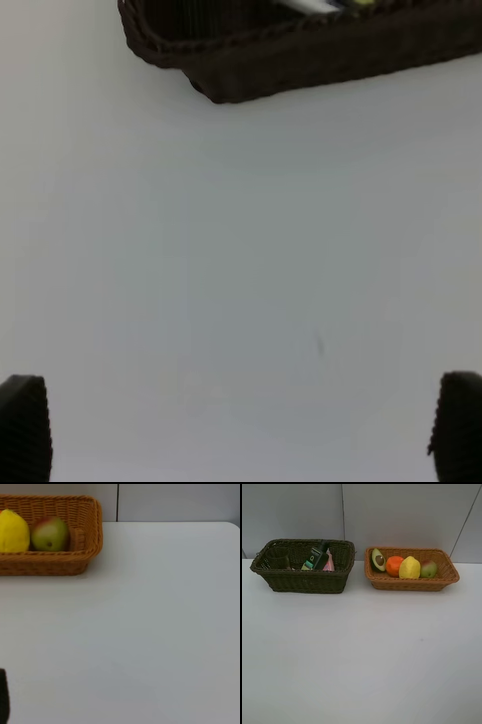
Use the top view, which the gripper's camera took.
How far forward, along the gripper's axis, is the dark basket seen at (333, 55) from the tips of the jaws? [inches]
12.6 inches
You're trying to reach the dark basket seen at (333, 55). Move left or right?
Right
